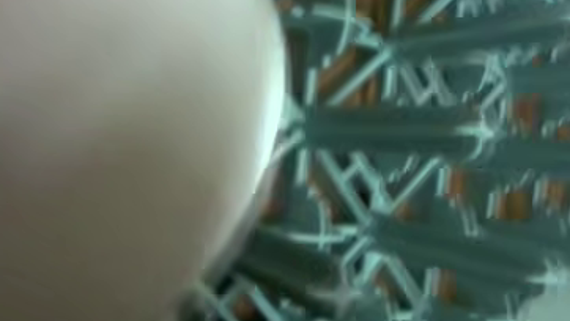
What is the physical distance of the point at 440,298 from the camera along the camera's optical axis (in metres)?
0.226

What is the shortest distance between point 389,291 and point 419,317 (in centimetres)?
1.7

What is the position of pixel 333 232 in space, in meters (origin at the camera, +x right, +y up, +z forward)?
(0.019, -0.028, 0.196)

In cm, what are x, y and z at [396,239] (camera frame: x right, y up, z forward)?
(4.3, -3.1, 19.7)

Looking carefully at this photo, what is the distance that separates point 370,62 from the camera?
0.645ft

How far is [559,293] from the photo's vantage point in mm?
221

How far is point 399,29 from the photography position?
20.1cm

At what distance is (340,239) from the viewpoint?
0.641 ft

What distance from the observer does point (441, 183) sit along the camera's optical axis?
219mm

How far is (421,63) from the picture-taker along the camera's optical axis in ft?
0.688

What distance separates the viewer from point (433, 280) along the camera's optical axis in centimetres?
22.7

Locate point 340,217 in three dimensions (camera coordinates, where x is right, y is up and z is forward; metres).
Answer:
(0.022, -0.022, 0.197)

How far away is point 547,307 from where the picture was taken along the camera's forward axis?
0.221 metres
